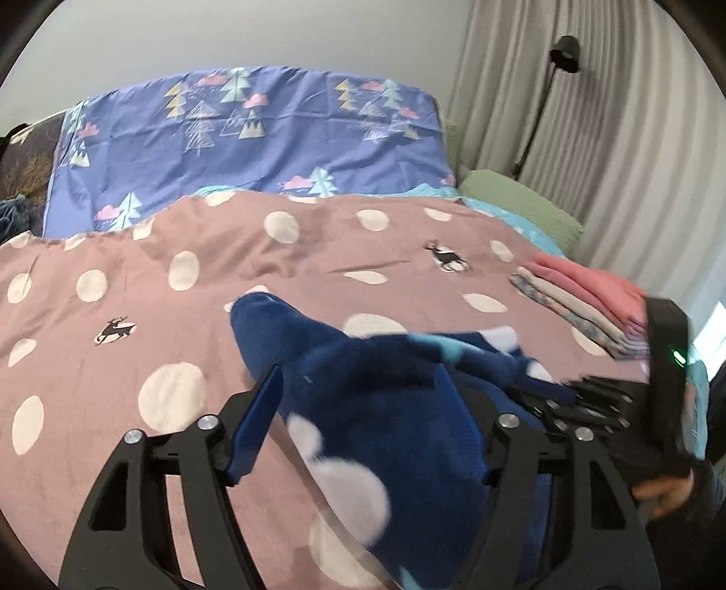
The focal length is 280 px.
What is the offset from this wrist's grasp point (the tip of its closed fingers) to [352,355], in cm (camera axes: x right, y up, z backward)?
(-0.4, 0.2, -2.0)

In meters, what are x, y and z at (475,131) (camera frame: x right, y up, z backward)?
(0.591, 0.840, -1.170)

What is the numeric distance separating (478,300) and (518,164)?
1.034 m

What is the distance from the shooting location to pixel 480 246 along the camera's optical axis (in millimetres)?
612

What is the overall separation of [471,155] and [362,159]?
72.1cm

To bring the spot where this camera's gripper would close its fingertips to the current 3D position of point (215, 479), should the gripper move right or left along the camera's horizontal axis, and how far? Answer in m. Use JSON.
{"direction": "left", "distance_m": 0.034}

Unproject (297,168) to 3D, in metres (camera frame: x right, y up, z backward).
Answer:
(-0.193, 0.397, -0.797)

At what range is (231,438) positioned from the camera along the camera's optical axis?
0.221 ft

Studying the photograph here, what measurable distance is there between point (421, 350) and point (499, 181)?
111.5cm

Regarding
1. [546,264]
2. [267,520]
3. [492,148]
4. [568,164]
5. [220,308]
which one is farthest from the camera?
[492,148]

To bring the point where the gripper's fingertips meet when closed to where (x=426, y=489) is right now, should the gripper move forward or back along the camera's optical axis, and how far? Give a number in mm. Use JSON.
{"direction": "back", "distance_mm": 27}

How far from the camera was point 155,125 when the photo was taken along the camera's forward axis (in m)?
0.555

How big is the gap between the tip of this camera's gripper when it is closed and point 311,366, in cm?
3.1

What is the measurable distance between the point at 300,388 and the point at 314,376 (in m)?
0.010

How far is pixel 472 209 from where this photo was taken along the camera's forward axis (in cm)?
71.2

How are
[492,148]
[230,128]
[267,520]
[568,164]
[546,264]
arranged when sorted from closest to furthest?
[267,520]
[546,264]
[230,128]
[568,164]
[492,148]

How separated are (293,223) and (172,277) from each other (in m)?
0.241

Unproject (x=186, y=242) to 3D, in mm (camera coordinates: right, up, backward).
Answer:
(-310, 97, -429)

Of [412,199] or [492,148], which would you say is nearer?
[412,199]

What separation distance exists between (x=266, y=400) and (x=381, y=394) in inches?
2.73

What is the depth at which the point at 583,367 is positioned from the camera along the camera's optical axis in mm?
263

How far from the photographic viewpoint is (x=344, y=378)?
0.144 m

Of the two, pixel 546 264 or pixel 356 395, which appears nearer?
pixel 356 395

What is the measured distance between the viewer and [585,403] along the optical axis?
154 mm

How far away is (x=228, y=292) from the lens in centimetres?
38.2

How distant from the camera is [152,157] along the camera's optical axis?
0.579 m
